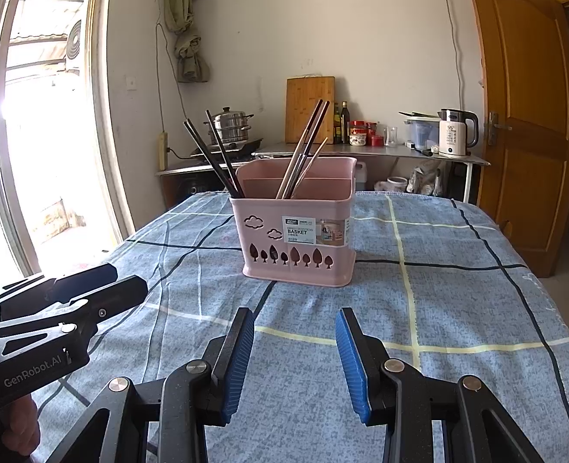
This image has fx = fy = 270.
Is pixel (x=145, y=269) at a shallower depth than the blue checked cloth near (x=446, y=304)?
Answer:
no
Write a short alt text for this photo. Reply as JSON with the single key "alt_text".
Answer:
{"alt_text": "A basket holding long thin sticks stands on a cloth-covered table in a kitchen, with black gripper jaws in the foreground."}
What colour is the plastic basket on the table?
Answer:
Pale pink
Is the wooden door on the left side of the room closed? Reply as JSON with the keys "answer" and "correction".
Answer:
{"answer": null, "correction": "The wooden door is on the right side of the room, not the left."}
